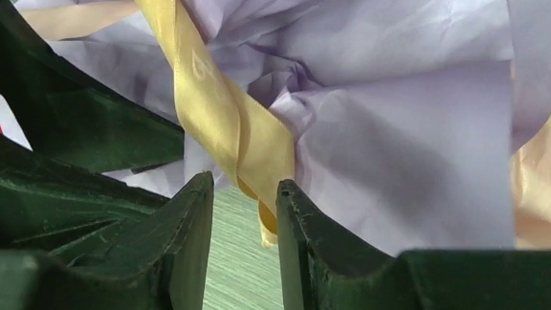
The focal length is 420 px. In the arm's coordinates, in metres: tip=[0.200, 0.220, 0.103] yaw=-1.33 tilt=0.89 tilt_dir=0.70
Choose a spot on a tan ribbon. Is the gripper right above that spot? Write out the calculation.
Tan ribbon: at (247, 141)
Going straight down, the gripper lands at: (243, 186)
Error right in the image ≈ 0.001 m
Error up in the image ≈ 0.017 m
Image right, in the arm's axes = (cos(yaw), sin(yaw)) = (cos(-1.33), sin(-1.33)) = (0.238, -0.971)
Image up, in the arm's axes = (-sin(yaw), cos(yaw)) = (0.971, 0.238)
Move = error right * image right + error up * image up = 0.001 * (0.238, -0.971) + 0.017 * (0.971, 0.238) = (0.017, 0.003) m
Target = tip + move = (0.200, 0.220) + (0.017, 0.003) = (0.217, 0.223) m
Length of the move = sqrt(0.017^2 + 0.003^2) = 0.017 m
Lined up (within 0.02 m)? 0.017 < 0.02, so yes
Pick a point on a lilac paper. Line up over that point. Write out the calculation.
Lilac paper: at (371, 11)
Going straight down, the gripper lands at: (243, 186)
Error right in the image ≈ 0.033 m
Error up in the image ≈ 0.067 m
Image right, in the arm's axes = (cos(yaw), sin(yaw)) = (cos(-1.33), sin(-1.33)) = (0.238, -0.971)
Image up, in the arm's axes = (-sin(yaw), cos(yaw)) = (0.971, 0.238)
Move = error right * image right + error up * image up = 0.033 * (0.238, -0.971) + 0.067 * (0.971, 0.238) = (0.073, -0.016) m
Target = tip + move = (0.200, 0.220) + (0.073, -0.016) = (0.273, 0.204) m
Length of the move = sqrt(0.073^2 + (-0.016)^2) = 0.075 m
Lined up to begin with (within 0.02 m)? 0.075 >= 0.02, so no
